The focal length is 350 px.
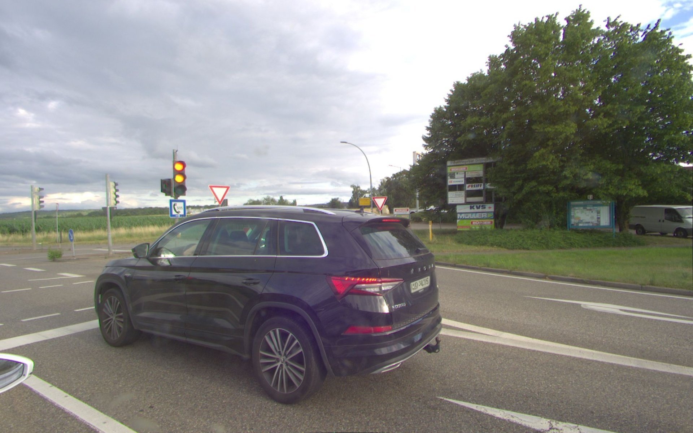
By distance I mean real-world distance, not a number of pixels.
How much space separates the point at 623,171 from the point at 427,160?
12.1 metres

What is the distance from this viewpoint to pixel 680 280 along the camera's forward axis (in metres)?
8.51

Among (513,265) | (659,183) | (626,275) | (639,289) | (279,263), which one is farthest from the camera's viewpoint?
(659,183)

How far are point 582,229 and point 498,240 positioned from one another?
538cm

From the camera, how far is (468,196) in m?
26.7

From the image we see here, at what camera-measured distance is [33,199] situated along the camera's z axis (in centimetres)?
2105

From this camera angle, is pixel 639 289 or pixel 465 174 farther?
pixel 465 174

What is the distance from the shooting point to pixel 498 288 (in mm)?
8142

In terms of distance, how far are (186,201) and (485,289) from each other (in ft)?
32.5

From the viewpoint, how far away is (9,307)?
21.4 ft

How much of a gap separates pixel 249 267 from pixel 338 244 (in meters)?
0.85

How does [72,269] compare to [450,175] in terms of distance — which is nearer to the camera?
[72,269]

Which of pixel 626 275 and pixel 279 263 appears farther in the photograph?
pixel 626 275

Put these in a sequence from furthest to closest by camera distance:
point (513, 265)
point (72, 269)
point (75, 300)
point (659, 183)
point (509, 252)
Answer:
point (659, 183) > point (509, 252) > point (72, 269) > point (513, 265) > point (75, 300)

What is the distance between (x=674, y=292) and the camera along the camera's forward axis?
7498 millimetres

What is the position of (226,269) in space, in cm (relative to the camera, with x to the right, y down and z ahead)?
(-112, 41, 329)

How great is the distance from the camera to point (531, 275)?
9.85m

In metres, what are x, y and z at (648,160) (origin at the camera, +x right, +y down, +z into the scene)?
(15.16, -3.04, 17.83)

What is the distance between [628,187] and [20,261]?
27.9 metres

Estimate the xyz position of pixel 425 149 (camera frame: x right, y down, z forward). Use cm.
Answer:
(600, -540, 2703)

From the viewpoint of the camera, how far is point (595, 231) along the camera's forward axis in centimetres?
2018

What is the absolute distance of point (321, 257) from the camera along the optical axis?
2954 mm

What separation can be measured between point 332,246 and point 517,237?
18.0 m
